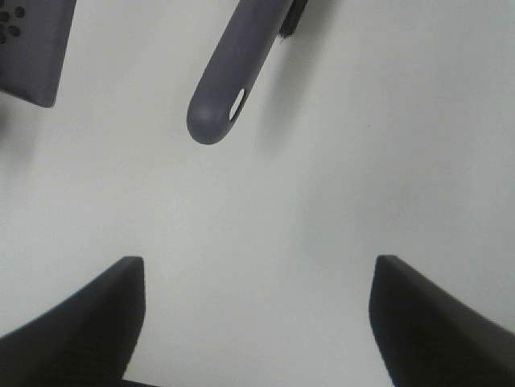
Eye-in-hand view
The handle at (x=240, y=54) sideways from the fingers: how far? I need it in inches.
=> left: 0.3
Find the depth of the handle at (x=240, y=54). I need it in inches. Digits only.
=> 9.3
